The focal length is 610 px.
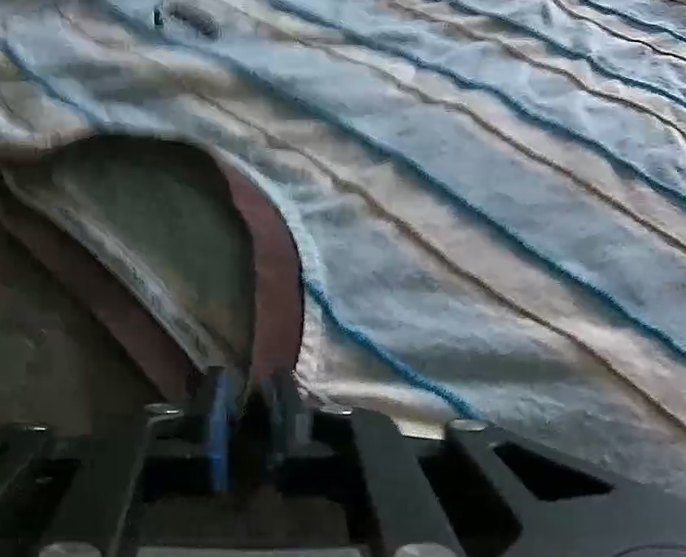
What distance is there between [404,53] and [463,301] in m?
0.145

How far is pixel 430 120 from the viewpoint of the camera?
24.7cm

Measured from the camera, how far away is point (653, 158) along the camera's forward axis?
232 mm

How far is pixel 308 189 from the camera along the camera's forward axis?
8.85 inches

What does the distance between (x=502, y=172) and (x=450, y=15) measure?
0.412 ft

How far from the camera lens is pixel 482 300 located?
19.6 centimetres

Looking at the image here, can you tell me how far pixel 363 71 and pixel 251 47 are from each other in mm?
59

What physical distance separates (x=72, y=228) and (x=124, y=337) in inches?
2.13

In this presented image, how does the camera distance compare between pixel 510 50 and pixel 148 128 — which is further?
pixel 510 50

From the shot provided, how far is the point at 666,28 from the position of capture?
0.972 feet

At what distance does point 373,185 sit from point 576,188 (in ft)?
0.264

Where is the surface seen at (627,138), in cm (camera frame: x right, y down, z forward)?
(12.6, -5.8, 24.0)

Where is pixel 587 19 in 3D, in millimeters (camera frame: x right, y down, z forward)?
(144, -143, 304)

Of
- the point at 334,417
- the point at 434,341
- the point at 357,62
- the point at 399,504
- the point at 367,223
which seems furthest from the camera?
the point at 357,62

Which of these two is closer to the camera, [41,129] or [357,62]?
[41,129]

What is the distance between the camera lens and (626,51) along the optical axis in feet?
0.934

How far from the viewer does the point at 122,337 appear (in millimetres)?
192

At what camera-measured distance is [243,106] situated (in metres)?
0.254

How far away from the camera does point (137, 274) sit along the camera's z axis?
203mm

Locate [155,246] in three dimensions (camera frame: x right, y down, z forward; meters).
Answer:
(-0.067, -0.011, 0.212)

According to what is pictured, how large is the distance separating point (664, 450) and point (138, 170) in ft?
0.712

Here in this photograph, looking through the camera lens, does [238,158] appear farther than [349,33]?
No

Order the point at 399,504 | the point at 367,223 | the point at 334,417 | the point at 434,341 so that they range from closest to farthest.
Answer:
1. the point at 399,504
2. the point at 334,417
3. the point at 434,341
4. the point at 367,223
